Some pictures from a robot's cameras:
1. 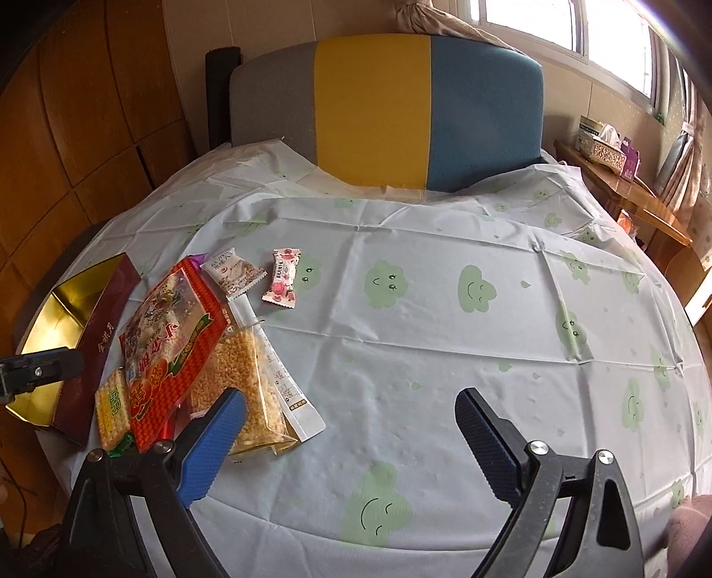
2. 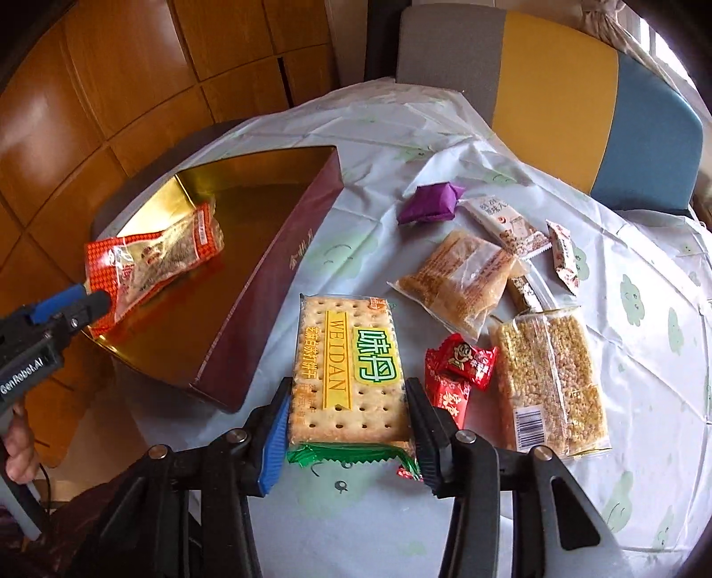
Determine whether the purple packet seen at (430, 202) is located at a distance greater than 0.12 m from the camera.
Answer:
Yes
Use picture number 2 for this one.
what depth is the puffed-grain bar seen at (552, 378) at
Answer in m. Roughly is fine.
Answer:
0.13 m
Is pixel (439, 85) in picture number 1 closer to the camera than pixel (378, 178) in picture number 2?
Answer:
No
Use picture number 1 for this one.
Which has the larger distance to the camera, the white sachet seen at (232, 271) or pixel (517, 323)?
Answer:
The white sachet seen at (232, 271)
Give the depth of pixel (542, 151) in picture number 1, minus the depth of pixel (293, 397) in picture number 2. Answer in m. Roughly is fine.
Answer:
0.53 m
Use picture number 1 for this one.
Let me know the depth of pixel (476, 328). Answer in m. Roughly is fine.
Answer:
0.24 m
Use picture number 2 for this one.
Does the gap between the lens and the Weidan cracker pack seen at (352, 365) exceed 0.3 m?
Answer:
No
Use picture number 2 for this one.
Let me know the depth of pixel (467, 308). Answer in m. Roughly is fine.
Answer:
0.17 m
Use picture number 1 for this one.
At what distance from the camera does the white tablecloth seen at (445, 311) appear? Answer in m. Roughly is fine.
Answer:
0.26 m
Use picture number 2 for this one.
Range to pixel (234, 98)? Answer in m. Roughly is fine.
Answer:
0.76 m
